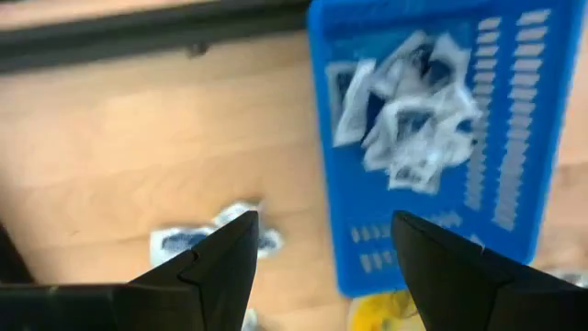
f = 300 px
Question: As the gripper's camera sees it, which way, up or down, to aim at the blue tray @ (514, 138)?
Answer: up

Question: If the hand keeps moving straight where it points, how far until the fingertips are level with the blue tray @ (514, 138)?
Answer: approx. 0.059m

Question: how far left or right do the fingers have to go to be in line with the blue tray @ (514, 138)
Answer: right: 0.108m

